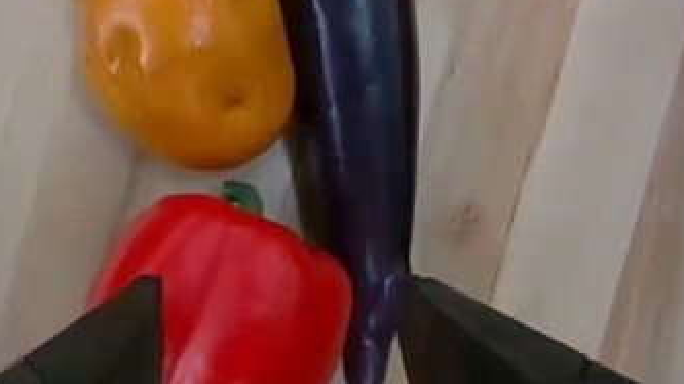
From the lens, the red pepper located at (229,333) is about 16.4 centimetres away.
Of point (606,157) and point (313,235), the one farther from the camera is point (606,157).
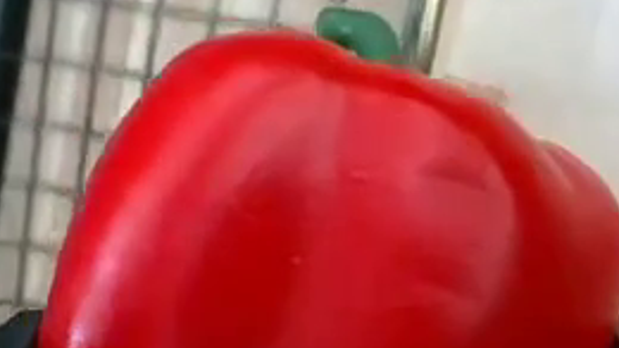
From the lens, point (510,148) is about 9.0 centimetres away.
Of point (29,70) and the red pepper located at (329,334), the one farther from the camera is point (29,70).
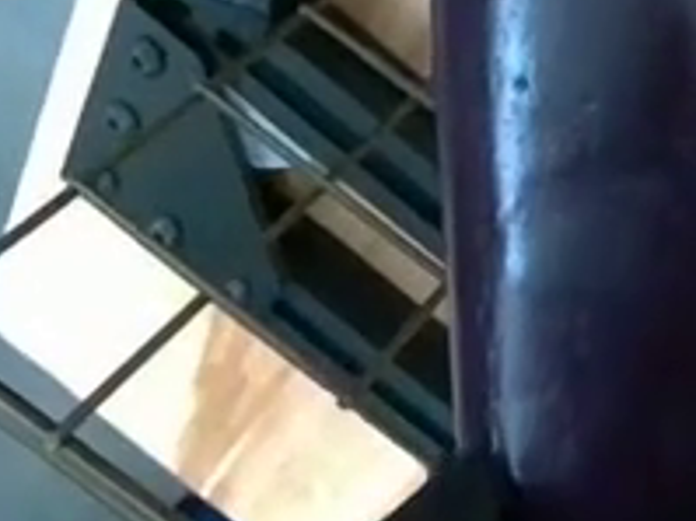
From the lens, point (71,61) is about 29.7 centimetres away.
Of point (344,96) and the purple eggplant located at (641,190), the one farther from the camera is point (344,96).
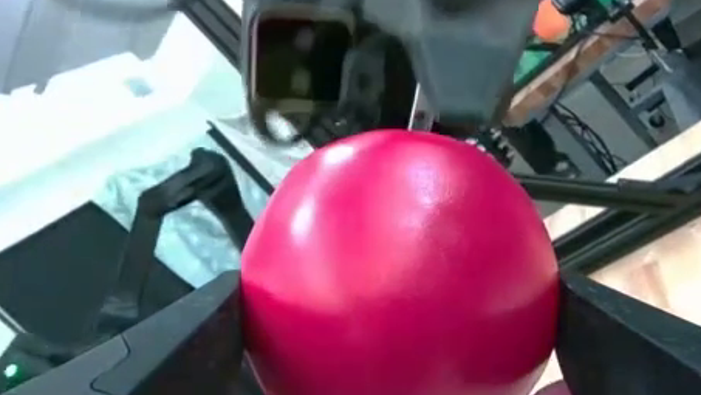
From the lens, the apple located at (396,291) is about 8.5 centimetres away.
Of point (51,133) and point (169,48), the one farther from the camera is point (169,48).
